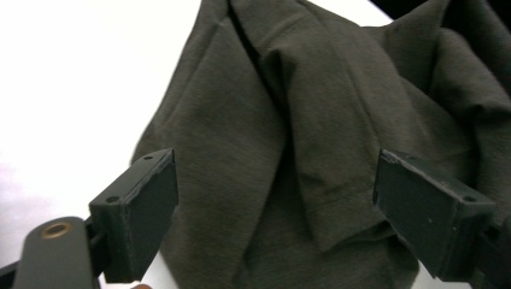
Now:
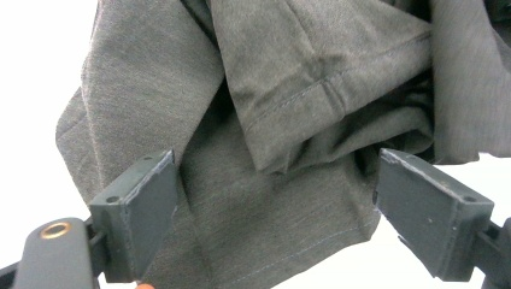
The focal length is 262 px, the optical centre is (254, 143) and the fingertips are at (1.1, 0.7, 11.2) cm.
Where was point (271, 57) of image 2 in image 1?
[342, 151]
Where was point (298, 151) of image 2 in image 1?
[351, 234]
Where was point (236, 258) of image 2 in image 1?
out of view
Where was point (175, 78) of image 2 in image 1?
[247, 145]
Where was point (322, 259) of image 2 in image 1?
out of view
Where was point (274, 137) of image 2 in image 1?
[338, 226]
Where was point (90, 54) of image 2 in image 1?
[181, 119]
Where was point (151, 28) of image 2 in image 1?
[233, 97]
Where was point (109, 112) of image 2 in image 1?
[196, 178]
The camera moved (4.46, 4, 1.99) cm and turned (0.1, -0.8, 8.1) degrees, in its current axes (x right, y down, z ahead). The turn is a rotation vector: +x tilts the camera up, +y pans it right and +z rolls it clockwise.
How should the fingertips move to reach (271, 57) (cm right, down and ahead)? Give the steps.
Match in image 1: (342, 151)
Lens distortion: small
Corrected for the turn = (342, 151) rotated by (-0.1, 0.8, -8.1) degrees = (346, 139)
Shift in y = 139 − 57 = 82 px
Pixels from centre = 139 − 143 = -4 px
Depth = (focal length × move down − pixels from centre × move ahead) ÷ shift = (262 × 4 − (-4) × 1.99) ÷ 82 = (1048 − (-7.96)) ÷ 82 = 1055.96 ÷ 82 = 12.9 cm
Right of the camera = (x − centre x) × depth ÷ focal length = (271 − 254) × 12.9 ÷ 262 = 0.8 cm
Down from the camera = (y − centre y) × depth ÷ focal length = (57 − 143) × 12.9 ÷ 262 = -4.2 cm
Offset = (right, down, depth) − fingertips = (0.8, -4.2, 12.9) − (1.1, 0.7, 11.2) = (-0.3, -4.9, 1.7) cm
Would the fingertips close on that exact spot? no
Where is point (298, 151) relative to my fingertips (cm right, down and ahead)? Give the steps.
Match in image 1: (351, 234)
Lens distortion: small
Corrected for the turn = (351, 234) rotated by (-0.1, 0.8, -8.1) degrees = (367, 220)
Shift in x = 367 − 298 = 69 px
Pixels from centre = 367 − 254 = 113 px
Depth = (focal length × move right − pixels from centre × move ahead) ÷ shift = (262 × 4.46 − 113 × 1.99) ÷ 69 = (1168.52 − 224.87) ÷ 69 = 943.65 ÷ 69 = 13.7 cm
Right of the camera = (x − centre x) × depth ÷ focal length = (298 − 254) × 13.7 ÷ 262 = 2.3 cm
Down from the camera = (y − centre y) × depth ÷ focal length = (151 − 143) × 13.7 ÷ 262 = 0.4 cm
Offset = (right, down, depth) − fingertips = (2.3, 0.4, 13.7) − (1.1, 0.7, 11.2) = (1.2, -0.3, 2.5) cm
Would the fingertips close on that exact spot? no
